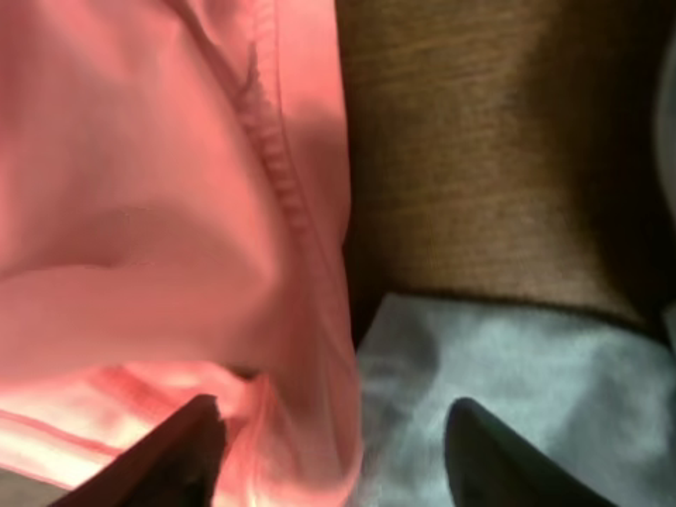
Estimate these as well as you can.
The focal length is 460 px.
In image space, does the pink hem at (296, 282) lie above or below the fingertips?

above

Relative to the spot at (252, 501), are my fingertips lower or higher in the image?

higher

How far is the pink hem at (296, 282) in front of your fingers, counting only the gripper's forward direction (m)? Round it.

0.02m

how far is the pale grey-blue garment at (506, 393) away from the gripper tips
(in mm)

42mm

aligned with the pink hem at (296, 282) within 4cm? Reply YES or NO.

YES

